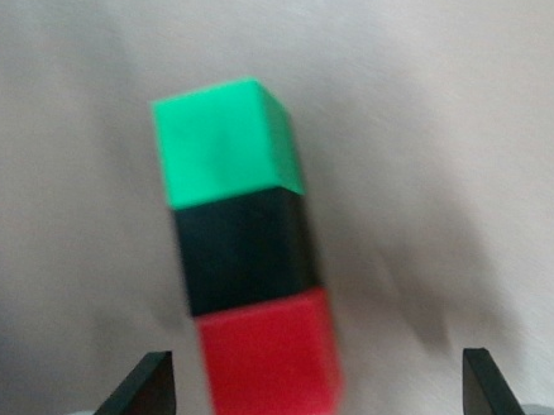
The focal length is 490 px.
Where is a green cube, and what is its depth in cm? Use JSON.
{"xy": [225, 143], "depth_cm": 14.4}
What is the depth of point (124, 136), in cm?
18.8
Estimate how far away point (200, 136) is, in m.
0.145
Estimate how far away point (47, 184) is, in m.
0.188
